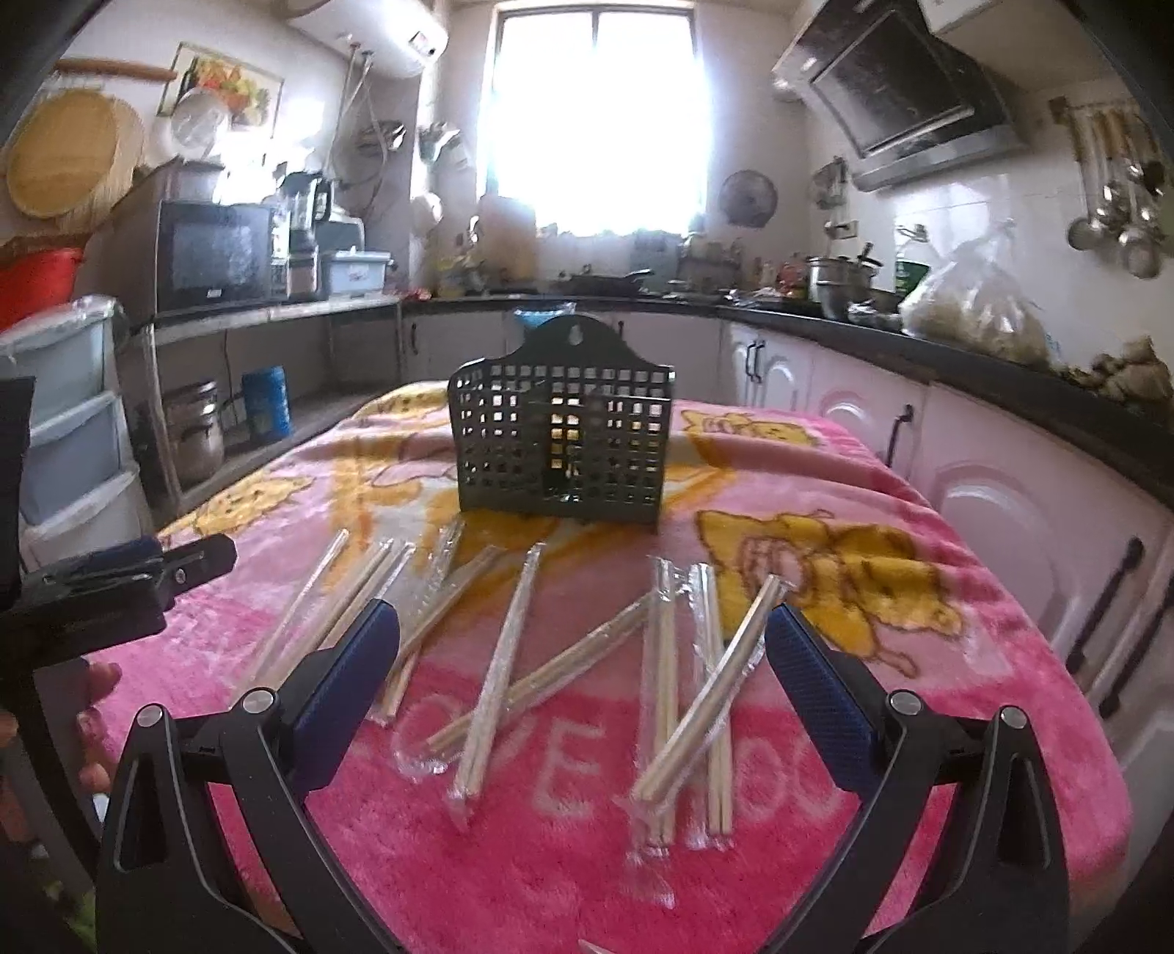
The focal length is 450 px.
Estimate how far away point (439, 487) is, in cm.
42.9
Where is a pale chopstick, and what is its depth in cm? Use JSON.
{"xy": [654, 787], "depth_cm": 15.4}
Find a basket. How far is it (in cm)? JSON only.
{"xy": [560, 425], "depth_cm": 35.6}
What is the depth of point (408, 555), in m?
0.316
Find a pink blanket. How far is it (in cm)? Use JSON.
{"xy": [764, 492], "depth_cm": 43.1}
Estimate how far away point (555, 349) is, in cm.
39.0
